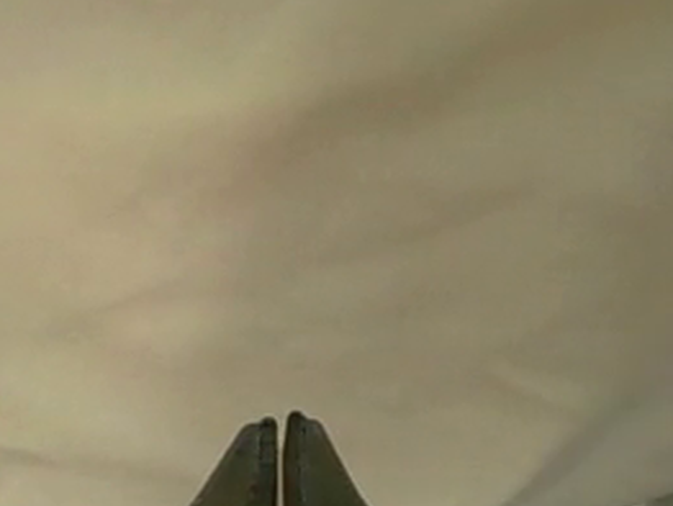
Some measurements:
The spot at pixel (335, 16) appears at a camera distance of 0.184 m.
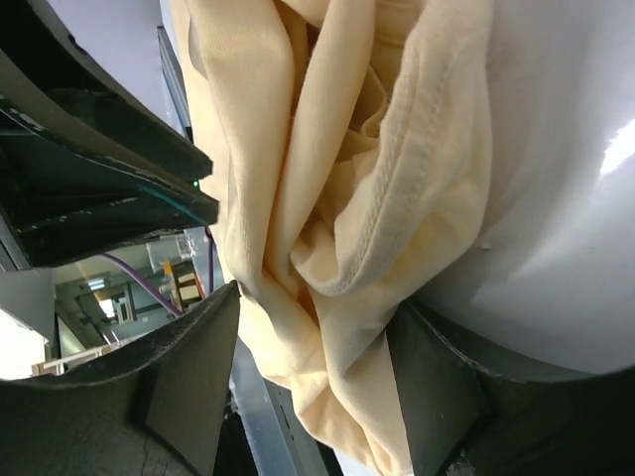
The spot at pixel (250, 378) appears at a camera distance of 0.541 m.
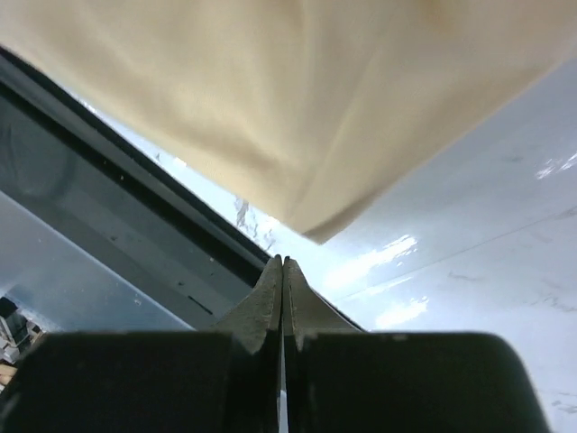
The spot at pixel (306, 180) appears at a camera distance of 0.134 m.
